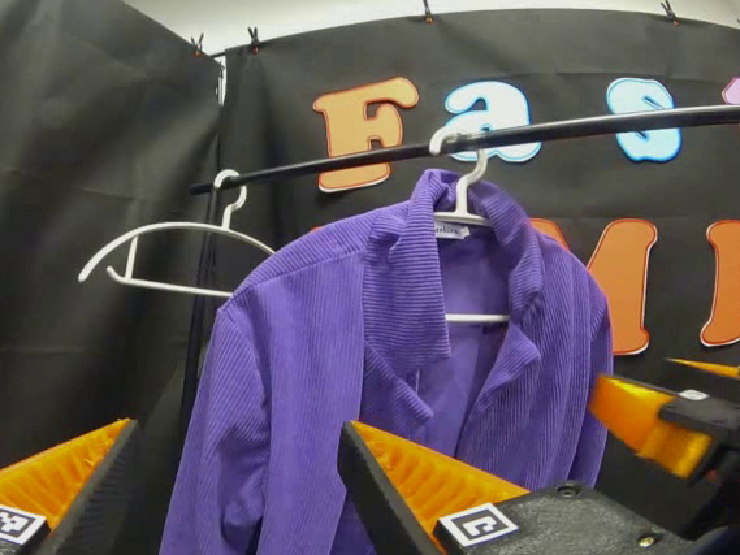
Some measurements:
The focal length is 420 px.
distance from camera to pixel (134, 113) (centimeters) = 80
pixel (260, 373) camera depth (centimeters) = 30
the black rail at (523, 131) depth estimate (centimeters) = 34
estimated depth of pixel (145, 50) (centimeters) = 82
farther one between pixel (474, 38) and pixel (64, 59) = pixel (474, 38)
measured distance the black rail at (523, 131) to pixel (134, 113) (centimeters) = 88
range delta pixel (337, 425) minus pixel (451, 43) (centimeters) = -61
